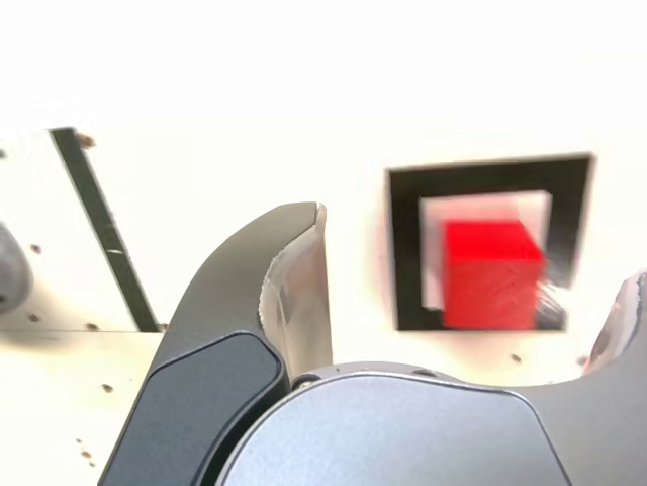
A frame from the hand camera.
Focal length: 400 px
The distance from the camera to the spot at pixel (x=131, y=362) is 31 cm.
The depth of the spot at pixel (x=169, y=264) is 26 cm.
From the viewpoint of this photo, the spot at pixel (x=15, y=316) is 31 cm away.
